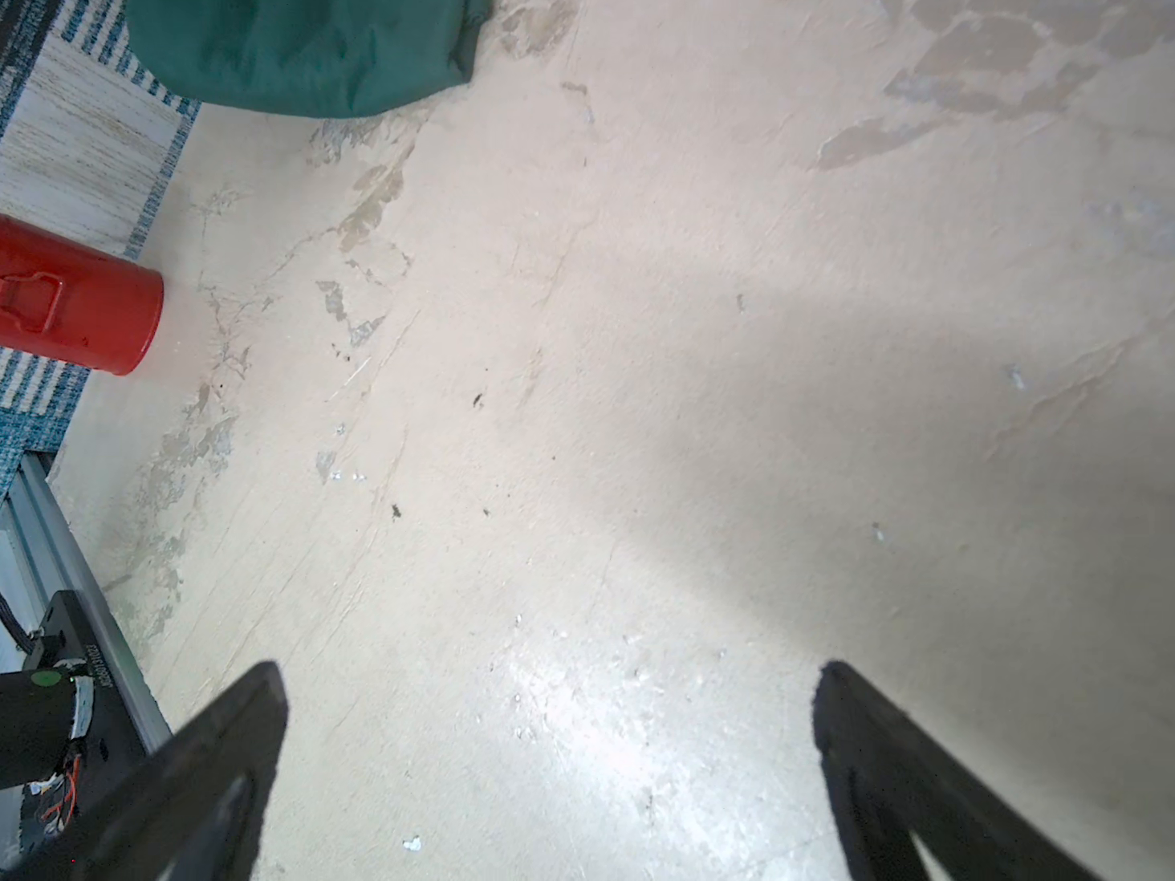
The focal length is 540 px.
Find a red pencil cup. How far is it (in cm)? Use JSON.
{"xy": [47, 297], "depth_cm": 39.0}
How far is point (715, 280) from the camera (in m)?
0.20
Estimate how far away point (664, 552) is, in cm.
18.7
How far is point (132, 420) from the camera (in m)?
0.44
